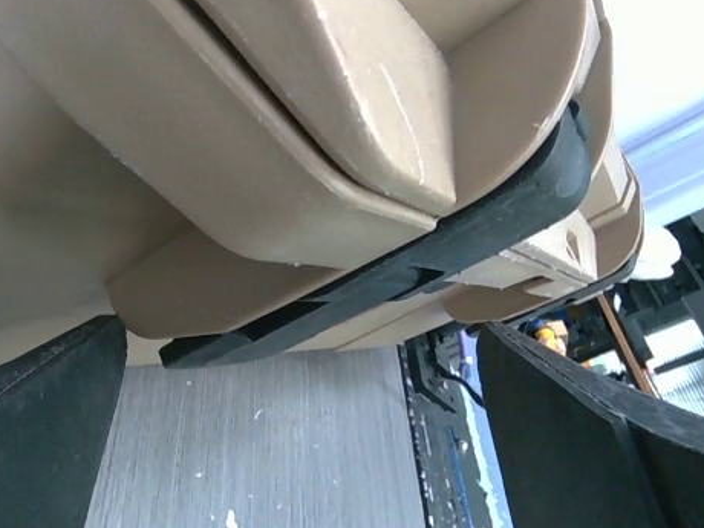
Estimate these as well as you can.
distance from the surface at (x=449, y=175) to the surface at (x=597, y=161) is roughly 6.3 centimetres
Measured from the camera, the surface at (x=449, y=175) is 10.2 centimetres away.
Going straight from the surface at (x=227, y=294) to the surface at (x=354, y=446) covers 29.2 centimetres.
